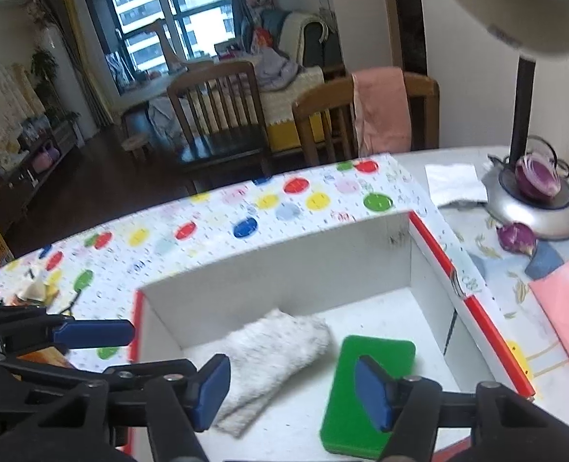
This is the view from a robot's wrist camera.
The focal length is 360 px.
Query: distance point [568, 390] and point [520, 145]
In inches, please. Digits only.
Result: 14.3
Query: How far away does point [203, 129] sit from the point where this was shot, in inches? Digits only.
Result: 73.8
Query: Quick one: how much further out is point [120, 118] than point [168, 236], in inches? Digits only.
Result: 97.6
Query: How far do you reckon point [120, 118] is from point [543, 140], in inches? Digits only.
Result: 133.4
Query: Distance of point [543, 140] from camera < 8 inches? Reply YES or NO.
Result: NO
